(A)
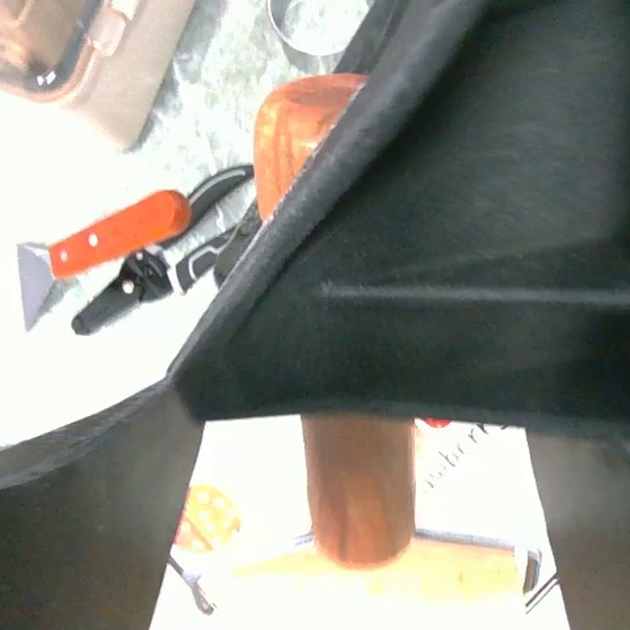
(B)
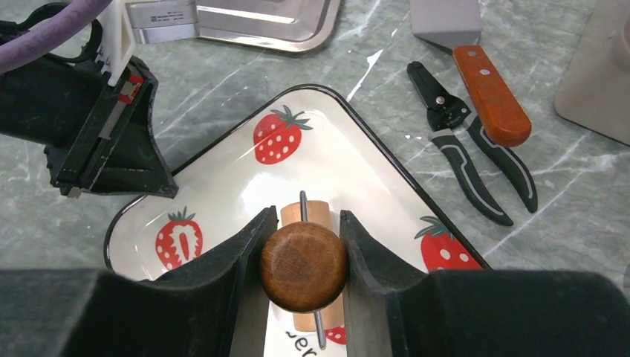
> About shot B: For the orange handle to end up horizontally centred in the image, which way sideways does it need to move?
left
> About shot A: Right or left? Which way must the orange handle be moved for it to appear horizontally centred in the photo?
right
